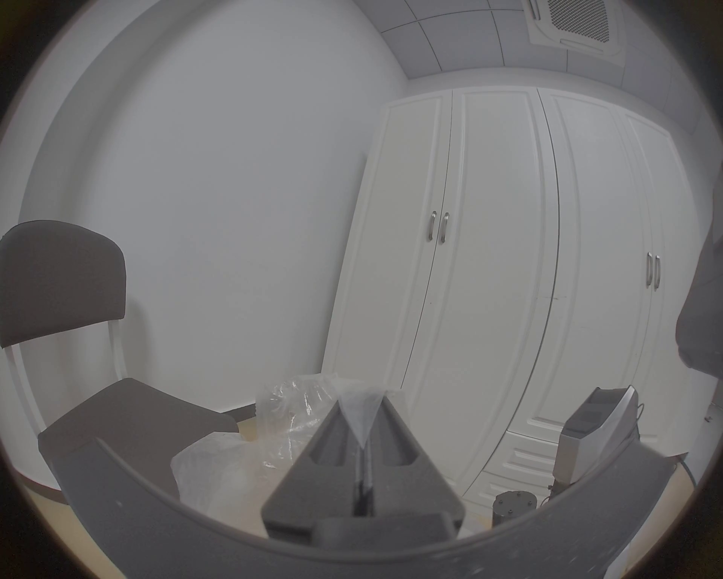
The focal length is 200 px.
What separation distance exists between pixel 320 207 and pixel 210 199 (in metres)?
0.529

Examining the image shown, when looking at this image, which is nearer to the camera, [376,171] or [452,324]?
[452,324]

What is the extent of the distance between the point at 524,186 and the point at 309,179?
89.7 cm

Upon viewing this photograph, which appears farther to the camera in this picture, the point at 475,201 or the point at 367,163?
the point at 367,163

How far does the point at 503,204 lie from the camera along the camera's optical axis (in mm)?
518

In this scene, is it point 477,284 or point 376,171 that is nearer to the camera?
point 477,284

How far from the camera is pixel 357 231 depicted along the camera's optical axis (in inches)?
33.12

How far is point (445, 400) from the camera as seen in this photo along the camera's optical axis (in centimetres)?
58.0

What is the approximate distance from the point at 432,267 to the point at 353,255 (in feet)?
1.151

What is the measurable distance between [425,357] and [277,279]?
2.283 feet

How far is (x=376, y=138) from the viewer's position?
801 mm

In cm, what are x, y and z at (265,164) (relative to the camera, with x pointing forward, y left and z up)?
(65.5, 39.2, 51.2)

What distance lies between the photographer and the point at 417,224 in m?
0.687

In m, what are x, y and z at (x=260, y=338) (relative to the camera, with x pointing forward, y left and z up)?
(0.816, 0.465, -0.217)

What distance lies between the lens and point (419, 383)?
63.8 centimetres

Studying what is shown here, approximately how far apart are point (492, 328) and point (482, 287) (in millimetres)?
130

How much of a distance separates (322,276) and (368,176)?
568mm

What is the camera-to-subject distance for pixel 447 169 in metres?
0.627

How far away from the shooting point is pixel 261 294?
78.4cm

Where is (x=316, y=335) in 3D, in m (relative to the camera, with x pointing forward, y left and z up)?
(1.118, 0.271, -0.265)

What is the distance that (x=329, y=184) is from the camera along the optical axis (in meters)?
0.957

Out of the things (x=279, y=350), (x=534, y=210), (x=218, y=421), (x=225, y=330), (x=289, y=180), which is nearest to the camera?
(x=218, y=421)

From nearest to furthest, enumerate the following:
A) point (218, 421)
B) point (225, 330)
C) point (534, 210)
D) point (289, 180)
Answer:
point (218, 421), point (534, 210), point (225, 330), point (289, 180)
